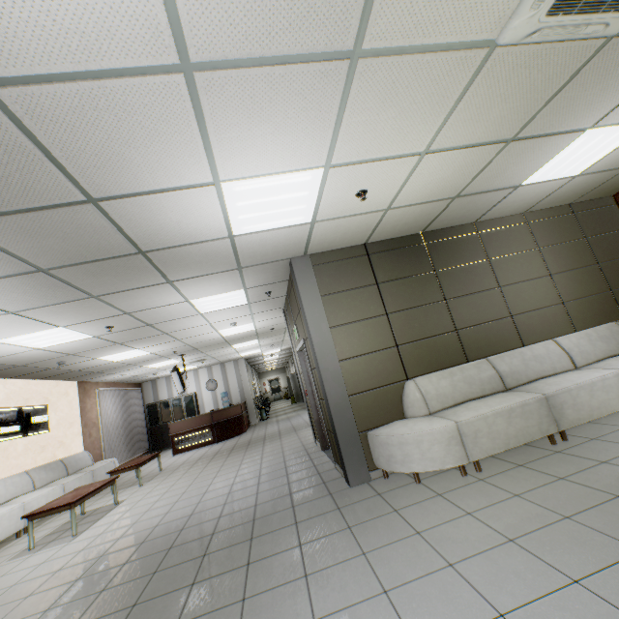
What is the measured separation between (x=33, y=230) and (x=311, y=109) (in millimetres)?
2551

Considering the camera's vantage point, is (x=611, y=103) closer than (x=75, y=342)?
Yes

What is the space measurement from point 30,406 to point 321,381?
27.0 feet

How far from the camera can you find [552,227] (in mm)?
5477

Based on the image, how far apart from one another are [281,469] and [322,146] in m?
5.43

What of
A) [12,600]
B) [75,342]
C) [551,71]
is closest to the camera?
[551,71]

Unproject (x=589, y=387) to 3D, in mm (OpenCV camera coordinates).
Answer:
(3490, 970, 3857)

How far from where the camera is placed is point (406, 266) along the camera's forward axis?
4945 millimetres

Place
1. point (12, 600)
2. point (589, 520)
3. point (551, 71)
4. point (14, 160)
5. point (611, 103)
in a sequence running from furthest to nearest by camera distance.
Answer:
point (12, 600) → point (611, 103) → point (551, 71) → point (589, 520) → point (14, 160)

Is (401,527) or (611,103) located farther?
(611,103)

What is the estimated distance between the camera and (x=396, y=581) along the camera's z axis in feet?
7.07

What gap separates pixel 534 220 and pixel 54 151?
6.63 meters

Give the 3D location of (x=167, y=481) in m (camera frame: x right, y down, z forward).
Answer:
(-3.39, 4.11, 7.41)

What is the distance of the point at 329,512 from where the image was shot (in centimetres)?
350

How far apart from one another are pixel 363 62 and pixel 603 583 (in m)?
3.35

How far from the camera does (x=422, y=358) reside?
4.61 m

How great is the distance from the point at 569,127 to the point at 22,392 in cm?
1170

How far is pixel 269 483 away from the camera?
5.16 m

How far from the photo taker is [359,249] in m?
4.92

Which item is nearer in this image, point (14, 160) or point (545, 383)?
point (14, 160)

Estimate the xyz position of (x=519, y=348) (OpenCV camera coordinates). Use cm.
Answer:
(322, 60, 473)

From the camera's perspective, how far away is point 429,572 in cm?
216

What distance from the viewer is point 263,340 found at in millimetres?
12070
